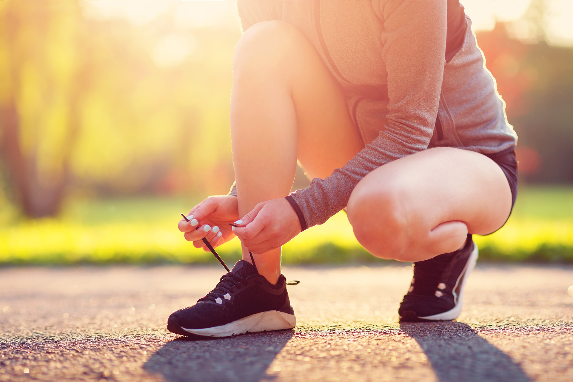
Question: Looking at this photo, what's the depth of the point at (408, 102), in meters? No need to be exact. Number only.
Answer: 1.36

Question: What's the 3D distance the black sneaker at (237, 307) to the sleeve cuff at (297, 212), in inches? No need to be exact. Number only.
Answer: 10

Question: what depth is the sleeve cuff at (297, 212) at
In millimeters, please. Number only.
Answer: 1317

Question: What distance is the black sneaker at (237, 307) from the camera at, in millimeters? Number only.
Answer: 1434

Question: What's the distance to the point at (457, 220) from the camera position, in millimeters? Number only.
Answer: 1393

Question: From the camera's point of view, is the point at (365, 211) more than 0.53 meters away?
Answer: yep

